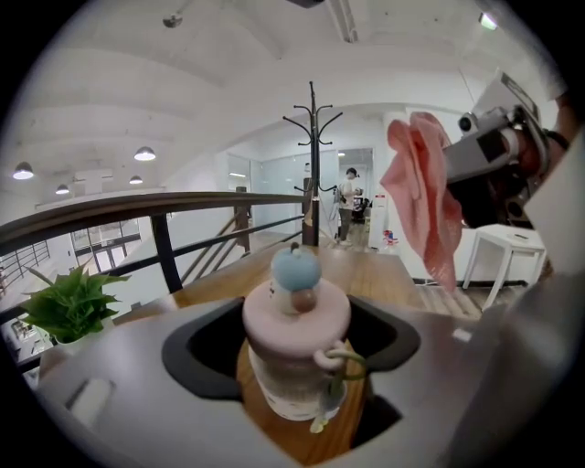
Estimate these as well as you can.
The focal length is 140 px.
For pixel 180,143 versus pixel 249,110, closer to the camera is pixel 249,110.
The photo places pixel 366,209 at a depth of 5.23m.
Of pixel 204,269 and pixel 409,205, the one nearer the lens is pixel 409,205.
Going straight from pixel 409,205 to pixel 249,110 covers 2.85m.
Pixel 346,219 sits 3.06m from the camera.
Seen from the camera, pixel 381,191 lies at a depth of 2.67m.
